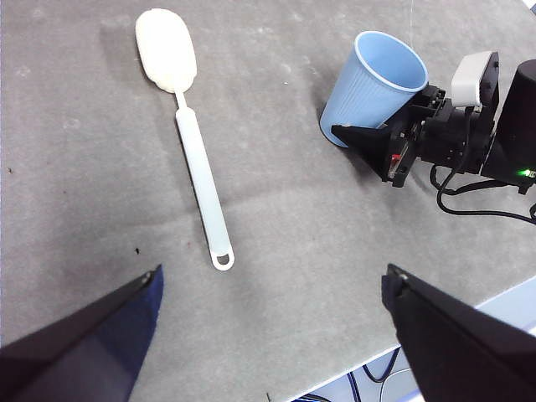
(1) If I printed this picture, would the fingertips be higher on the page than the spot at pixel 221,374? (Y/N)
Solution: Y.
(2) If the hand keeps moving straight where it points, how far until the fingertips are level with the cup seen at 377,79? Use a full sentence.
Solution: To be level with the cup seen at 377,79, the gripper must still advance 0.248 metres.
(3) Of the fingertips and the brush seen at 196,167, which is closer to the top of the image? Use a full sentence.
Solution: The brush seen at 196,167 is nearer the top of the image than the fingertips.
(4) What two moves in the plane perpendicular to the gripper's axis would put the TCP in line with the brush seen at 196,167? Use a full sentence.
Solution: To center the brush seen at 196,167 on the tool axis, the gripper moves 0.073 metres to the left and 0.023 metres down.
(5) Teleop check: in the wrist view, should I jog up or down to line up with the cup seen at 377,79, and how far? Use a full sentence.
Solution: On the wrist cam picture, the cup seen at 377,79 is away from where the fingers aim, vertically, by 0.055 metres up.
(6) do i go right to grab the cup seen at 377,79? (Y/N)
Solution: Y
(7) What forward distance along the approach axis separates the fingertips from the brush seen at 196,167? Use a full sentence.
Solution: The forward offset of the brush seen at 196,167 from the gripper's fingertips along the approach axis is 0.229 metres.
